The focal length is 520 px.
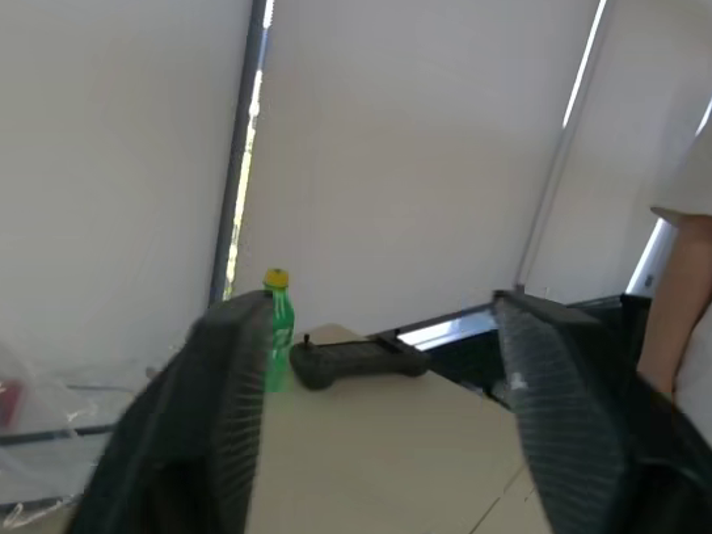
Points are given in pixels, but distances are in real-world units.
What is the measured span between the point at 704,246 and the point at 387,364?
1.861ft

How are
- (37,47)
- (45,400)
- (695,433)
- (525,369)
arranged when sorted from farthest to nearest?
(37,47), (45,400), (525,369), (695,433)

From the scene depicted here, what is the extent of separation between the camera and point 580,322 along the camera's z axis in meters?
0.08

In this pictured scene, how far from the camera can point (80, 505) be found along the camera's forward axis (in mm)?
61

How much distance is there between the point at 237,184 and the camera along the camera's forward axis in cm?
91.7

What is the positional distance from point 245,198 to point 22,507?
0.68 metres

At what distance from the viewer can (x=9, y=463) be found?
36.1cm

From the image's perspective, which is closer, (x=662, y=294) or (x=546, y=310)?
(x=546, y=310)

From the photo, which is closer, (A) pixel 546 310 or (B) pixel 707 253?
(A) pixel 546 310

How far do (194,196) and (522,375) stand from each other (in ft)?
2.70

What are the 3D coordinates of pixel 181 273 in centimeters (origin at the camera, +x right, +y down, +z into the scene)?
(-30.0, 1.1, 88.1)

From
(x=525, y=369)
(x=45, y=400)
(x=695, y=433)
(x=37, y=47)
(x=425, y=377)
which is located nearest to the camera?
(x=695, y=433)

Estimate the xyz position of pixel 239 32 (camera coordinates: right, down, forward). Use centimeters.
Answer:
(-18.4, -37.1, 81.1)

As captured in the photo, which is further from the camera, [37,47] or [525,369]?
[37,47]

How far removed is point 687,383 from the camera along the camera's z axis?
885mm

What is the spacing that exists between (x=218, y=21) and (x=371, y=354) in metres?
0.56

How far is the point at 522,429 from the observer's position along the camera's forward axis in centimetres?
9.3

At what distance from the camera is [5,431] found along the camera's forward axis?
14.94 inches

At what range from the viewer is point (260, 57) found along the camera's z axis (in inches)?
33.58

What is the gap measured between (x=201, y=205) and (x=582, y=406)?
0.86 m

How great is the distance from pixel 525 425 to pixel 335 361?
25.47 inches

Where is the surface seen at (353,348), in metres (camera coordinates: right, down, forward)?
(-0.005, 0.123, 0.790)

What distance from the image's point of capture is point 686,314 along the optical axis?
0.89m
